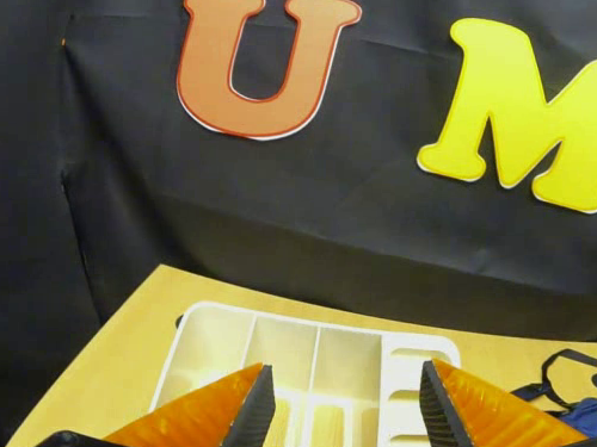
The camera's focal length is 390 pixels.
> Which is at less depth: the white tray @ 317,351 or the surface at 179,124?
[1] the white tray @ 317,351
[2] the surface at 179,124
1
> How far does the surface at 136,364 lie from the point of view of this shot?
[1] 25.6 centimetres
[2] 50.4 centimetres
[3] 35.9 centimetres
2
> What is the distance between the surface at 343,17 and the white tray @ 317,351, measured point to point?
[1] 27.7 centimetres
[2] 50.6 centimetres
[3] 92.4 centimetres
2
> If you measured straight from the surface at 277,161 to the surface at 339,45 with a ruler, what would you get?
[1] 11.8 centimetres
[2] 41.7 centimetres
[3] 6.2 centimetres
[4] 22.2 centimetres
4
